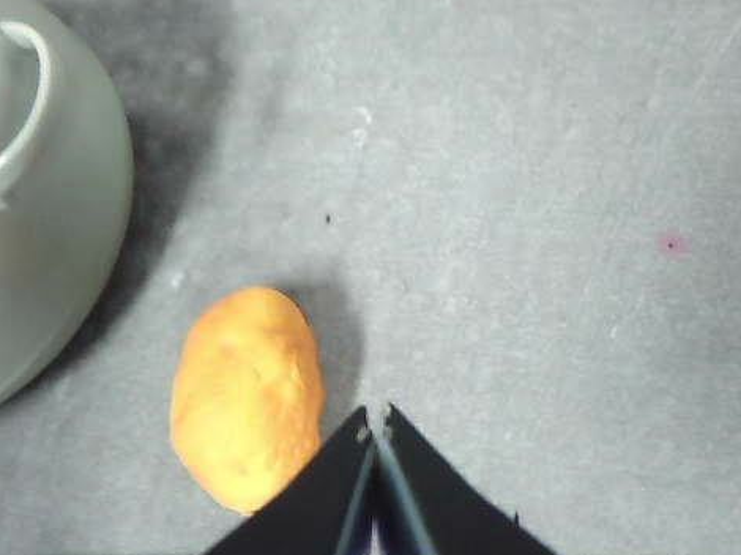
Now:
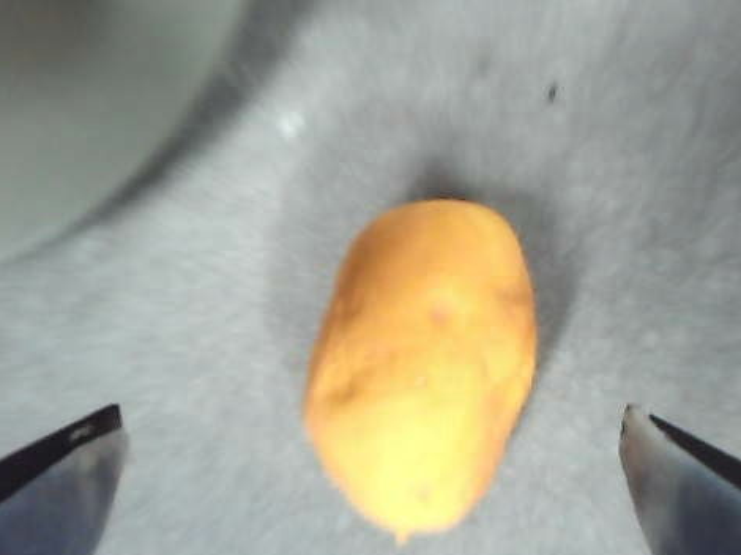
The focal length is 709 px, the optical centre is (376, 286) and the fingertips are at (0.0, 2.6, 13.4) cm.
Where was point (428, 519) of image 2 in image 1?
[252, 489]
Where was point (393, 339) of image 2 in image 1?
[201, 370]
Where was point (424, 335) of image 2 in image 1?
[218, 363]
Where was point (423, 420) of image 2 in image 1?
[224, 415]
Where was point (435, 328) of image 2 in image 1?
[224, 358]
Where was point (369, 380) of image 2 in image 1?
[191, 399]
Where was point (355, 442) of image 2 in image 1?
[189, 439]
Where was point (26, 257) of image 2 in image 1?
[26, 406]
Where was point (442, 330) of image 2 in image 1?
[228, 358]
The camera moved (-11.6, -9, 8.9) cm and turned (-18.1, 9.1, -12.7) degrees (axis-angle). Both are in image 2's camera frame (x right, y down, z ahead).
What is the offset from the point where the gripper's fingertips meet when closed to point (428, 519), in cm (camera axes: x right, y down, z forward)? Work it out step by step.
Match in image 1: (252, 489)
Lens distortion: small
Corrected for the turn = (252, 489) rotated by (18.1, -9.1, 12.7) degrees = (120, 220)
Disparity in x = 120 - 428 = -308 px
Pixels from centre = 120 - 376 = -256 px
Depth = (focal length * move right - pixels from centre * move ahead) / disparity = (709 * (-11.6) - (-256) * 8.9) / (-308) = (-8224.4 - (-2278.4)) / (-308) = -5946 / (-308) = 19.3 cm
Right of the camera = (x - centre x) * depth / focal length = (428 - 376) * 19.3 / 709 = 1.4 cm
Down from the camera = (y - centre y) * depth / focal length = (519 - 286) * 19.3 / 709 = 6.3 cm
From the fingertips = (right, down, depth) - fingertips = (1.4, 6.3, 19.3) - (0.0, 2.6, 13.4) = (1.4, 3.7, 5.9) cm
Between the fingers? no
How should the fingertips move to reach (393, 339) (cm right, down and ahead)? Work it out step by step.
Match in image 1: (201, 370)
Lens distortion: small
Corrected for the turn = (201, 370) rotated by (18.1, -9.1, 12.7) degrees = (81, 86)
Disparity in x = 81 - 393 = -312 px
Pixels from centre = 81 - 376 = -295 px
Depth = (focal length * move right - pixels from centre * move ahead) / disparity = (709 * (-11.6) - (-295) * 8.9) / (-312) = (-8224.4 - (-2625.5)) / (-312) = -5598.9 / (-312) = 17.9 cm
Right of the camera = (x - centre x) * depth / focal length = (393 - 376) * 17.9 / 709 = 0.4 cm
Down from the camera = (y - centre y) * depth / focal length = (339 - 286) * 17.9 / 709 = 1.3 cm
From the fingertips = (right, down, depth) - fingertips = (0.4, 1.3, 17.9) - (0.0, 2.6, 13.4) = (0.4, -1.3, 4.5) cm
Between the fingers? no
